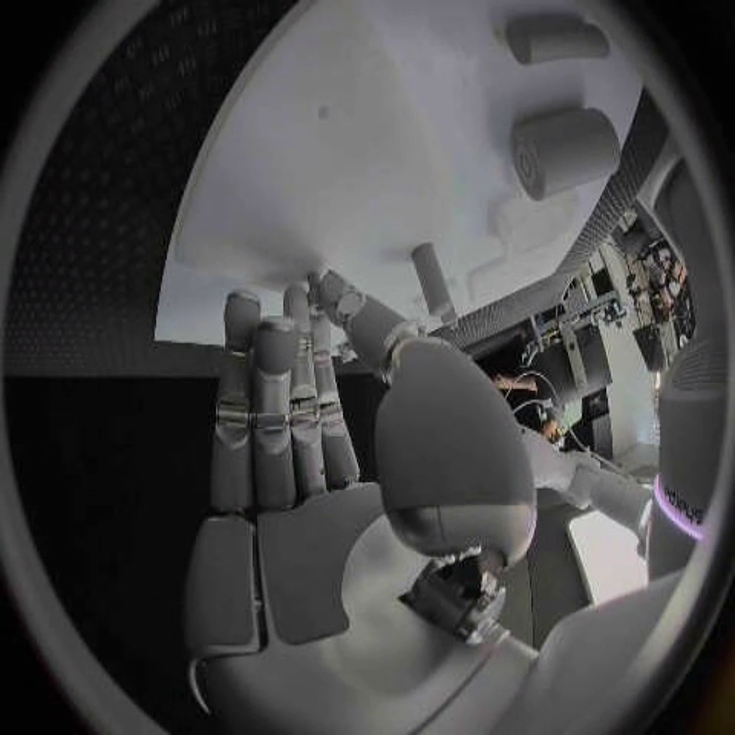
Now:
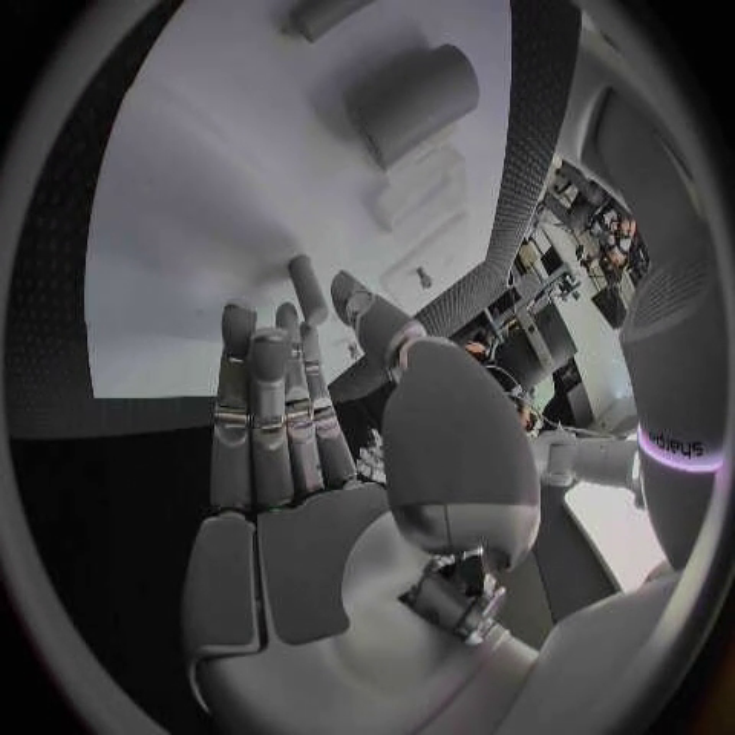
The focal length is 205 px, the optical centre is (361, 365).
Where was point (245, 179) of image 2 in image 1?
[407, 151]
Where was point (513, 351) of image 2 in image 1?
[551, 362]
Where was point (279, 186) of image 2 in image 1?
[432, 169]
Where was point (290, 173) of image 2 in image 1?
[446, 162]
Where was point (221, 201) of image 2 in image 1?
[375, 163]
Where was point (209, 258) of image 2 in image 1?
[337, 217]
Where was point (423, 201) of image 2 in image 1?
[531, 219]
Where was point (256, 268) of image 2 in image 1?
[377, 240]
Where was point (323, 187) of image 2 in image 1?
[466, 184]
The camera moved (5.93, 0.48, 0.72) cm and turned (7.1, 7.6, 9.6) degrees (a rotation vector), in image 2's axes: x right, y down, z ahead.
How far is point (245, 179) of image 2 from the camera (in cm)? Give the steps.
In image 1: (407, 151)
Lens distortion: too large to triangulate
Depth ≈ 8.1 cm
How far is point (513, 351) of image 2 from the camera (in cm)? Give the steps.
In image 1: (551, 362)
Lens distortion: too large to triangulate
Depth ≈ 111.3 cm
